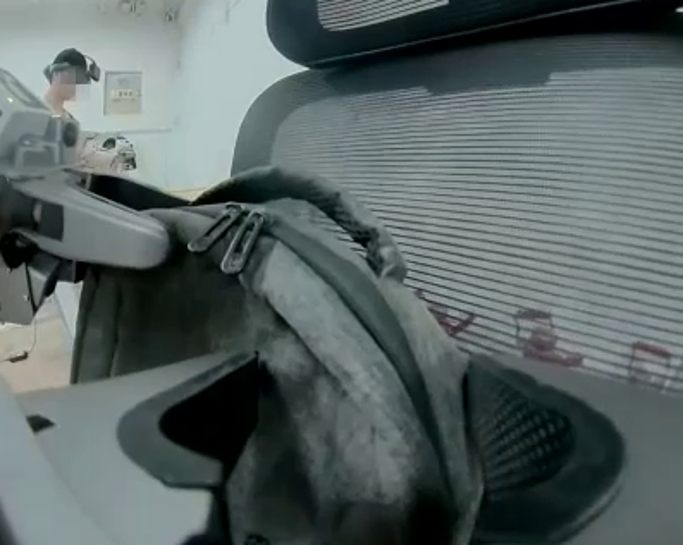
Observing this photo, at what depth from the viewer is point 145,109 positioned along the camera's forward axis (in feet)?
7.382

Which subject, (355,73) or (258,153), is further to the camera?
(258,153)

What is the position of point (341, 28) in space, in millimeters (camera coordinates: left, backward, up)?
(3, -168, 211)

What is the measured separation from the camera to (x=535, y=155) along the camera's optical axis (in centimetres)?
11.1

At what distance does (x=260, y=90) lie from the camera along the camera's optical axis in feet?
3.803

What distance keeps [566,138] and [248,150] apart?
1.042 feet

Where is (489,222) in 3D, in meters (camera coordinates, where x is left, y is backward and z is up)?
(-0.084, -0.133, 0.027)

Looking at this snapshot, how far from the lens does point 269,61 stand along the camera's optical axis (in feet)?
3.423

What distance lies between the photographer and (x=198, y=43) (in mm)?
1671

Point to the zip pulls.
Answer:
[236, 244]

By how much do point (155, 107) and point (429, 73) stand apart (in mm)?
3582

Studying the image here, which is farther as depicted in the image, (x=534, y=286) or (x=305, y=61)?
(x=305, y=61)

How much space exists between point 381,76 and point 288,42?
0.112m

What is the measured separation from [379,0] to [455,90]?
0.112 m

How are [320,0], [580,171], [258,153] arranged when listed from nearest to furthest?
[580,171] < [320,0] < [258,153]

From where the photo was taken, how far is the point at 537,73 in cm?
9.9

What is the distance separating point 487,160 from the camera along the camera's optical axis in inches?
5.09

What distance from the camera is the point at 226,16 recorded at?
124.2 cm
